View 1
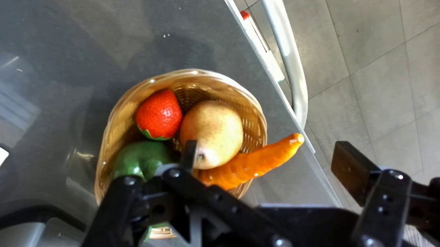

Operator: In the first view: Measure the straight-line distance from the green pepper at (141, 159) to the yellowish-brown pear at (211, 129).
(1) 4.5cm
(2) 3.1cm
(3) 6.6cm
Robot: 3
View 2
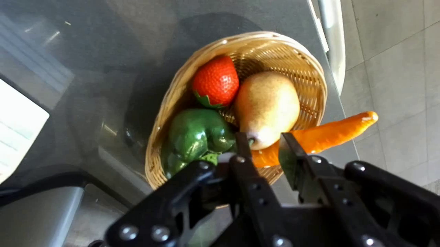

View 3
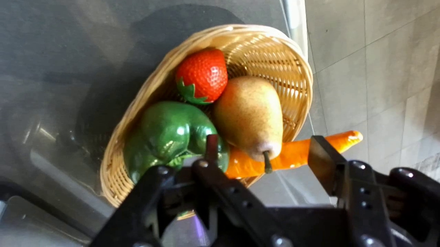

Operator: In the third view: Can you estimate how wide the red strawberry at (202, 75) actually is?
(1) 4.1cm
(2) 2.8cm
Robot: 1
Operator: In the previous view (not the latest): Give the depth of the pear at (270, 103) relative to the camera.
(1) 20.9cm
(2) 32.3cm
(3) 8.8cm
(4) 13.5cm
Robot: 1
